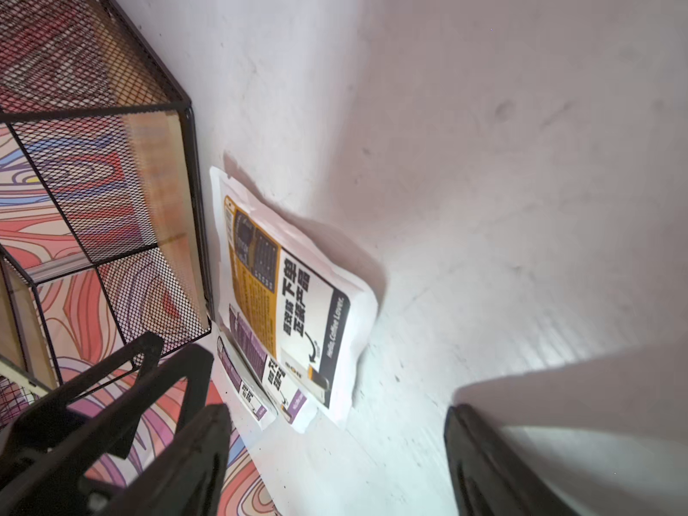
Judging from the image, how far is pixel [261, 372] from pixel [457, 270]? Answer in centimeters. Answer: Roughly 20.9 centimetres.
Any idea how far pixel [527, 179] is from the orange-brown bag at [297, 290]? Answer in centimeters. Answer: Roughly 10.6 centimetres.
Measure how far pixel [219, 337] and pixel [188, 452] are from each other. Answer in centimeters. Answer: Roughly 28.6 centimetres.
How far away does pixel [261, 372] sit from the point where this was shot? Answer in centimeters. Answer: Roughly 24.3 centimetres.
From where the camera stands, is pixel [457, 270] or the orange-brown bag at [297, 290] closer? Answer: Pixel [457, 270].
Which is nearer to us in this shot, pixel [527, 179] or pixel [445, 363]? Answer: Pixel [527, 179].
